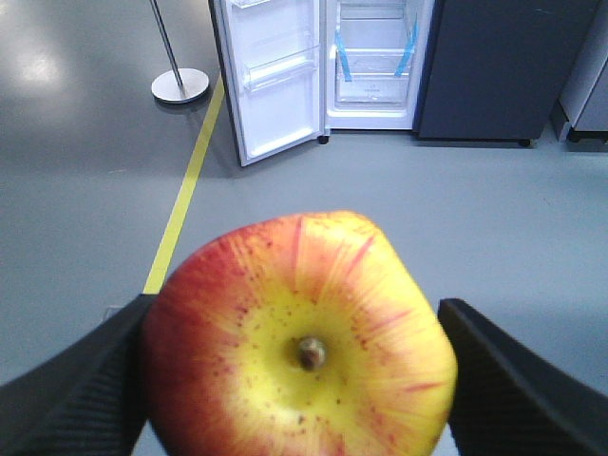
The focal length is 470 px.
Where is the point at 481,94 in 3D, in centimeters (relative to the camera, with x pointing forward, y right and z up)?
(171.5, 64.8, 43.6)

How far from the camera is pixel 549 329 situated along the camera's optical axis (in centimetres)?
134.3

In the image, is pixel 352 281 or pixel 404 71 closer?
pixel 352 281

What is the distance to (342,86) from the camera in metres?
1.876

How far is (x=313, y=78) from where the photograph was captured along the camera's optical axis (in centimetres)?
168.1

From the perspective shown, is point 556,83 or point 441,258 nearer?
point 441,258

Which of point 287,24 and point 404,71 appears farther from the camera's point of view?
point 404,71

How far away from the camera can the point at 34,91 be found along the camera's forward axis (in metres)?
2.320

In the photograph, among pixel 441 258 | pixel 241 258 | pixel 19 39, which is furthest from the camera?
pixel 19 39

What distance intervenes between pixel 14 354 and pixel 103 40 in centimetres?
191.9

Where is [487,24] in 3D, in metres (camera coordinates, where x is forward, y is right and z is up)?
(1.525, 0.597, 0.615)

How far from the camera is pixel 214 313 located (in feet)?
0.332

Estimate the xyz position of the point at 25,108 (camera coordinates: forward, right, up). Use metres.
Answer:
(2.220, -1.307, 0.496)

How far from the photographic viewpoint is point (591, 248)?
1526 millimetres

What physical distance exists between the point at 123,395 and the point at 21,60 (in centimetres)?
298.5

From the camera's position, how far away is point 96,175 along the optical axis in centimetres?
187.0

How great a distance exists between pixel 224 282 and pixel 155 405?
0.030 meters

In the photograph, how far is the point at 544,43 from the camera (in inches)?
61.41

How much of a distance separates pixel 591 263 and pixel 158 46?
7.496 ft

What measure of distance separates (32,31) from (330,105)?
2009 mm

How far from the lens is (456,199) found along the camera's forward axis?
169.8cm

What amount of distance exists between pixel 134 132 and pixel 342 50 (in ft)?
3.170

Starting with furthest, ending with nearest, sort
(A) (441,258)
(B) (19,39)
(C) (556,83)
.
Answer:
1. (B) (19,39)
2. (C) (556,83)
3. (A) (441,258)
